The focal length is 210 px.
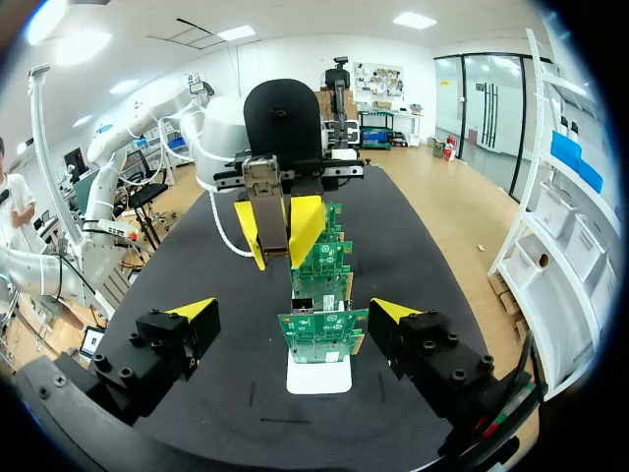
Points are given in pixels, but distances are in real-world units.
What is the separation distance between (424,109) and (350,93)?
2.12m

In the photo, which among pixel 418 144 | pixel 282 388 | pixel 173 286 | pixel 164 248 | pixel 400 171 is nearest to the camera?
pixel 282 388

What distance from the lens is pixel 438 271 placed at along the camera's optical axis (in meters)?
0.32

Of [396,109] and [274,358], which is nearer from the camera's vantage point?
[274,358]

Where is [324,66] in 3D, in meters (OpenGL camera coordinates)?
(0.411, 2.913, -2.852)

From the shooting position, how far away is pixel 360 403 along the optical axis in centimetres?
17.3

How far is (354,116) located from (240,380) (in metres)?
3.03

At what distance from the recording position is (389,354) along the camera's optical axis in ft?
0.25

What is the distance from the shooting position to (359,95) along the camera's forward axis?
3180mm

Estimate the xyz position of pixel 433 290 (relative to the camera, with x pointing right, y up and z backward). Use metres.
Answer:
(0.224, -0.104, -0.290)

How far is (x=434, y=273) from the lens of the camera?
1.043 ft

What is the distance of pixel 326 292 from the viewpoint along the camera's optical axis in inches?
9.46

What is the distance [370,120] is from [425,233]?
3779mm

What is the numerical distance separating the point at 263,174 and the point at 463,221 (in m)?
2.15

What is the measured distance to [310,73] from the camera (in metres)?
2.94

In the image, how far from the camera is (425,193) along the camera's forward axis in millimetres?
2026

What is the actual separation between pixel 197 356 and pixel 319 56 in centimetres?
411.8

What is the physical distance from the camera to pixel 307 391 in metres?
0.19

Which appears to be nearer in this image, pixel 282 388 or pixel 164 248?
pixel 282 388

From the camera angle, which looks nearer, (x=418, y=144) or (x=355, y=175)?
(x=355, y=175)

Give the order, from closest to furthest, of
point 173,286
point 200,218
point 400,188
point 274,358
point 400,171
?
point 274,358, point 173,286, point 200,218, point 400,188, point 400,171

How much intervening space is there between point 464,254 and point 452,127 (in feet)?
10.83

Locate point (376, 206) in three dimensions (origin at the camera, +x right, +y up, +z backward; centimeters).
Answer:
(19.7, 5.9, -51.8)
